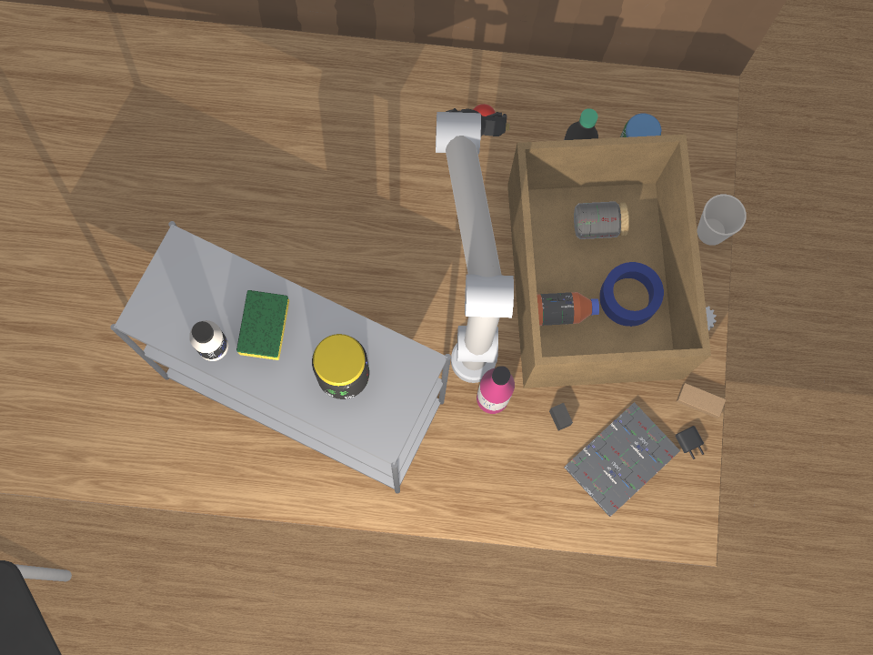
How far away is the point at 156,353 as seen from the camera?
2049 millimetres

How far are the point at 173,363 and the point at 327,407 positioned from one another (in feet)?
1.165

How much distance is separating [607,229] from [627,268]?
8.3cm

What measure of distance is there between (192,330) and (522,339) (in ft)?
2.306

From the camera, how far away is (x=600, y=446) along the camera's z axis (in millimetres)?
2230

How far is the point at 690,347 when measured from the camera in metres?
2.151

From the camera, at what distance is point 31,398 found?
224.5cm

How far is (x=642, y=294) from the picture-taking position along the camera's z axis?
2.310m

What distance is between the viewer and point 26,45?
2.403 m

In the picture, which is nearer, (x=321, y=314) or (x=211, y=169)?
(x=321, y=314)

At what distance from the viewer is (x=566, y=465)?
2.221 meters

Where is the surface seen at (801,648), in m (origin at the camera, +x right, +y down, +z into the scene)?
(0.898, 0.788, 2.991)

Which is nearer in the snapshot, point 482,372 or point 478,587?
point 482,372

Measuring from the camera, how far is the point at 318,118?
7.810 ft

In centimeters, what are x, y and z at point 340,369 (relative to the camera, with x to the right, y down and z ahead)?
(-13.7, 6.0, 173.2)

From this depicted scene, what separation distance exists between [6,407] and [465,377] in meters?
0.846

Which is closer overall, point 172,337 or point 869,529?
point 172,337
